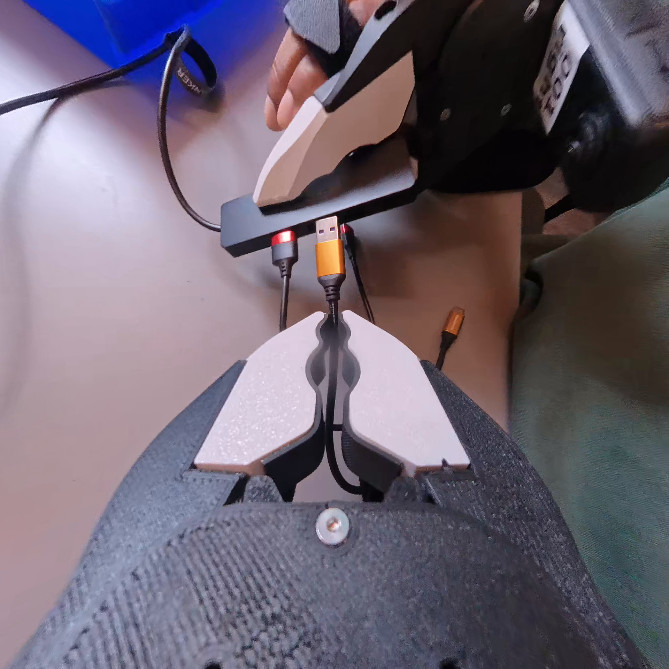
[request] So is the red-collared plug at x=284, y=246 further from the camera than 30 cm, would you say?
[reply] No
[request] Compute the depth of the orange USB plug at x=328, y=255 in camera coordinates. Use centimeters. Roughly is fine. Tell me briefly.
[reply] Around 14 cm.
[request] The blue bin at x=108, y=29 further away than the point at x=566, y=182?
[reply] Yes
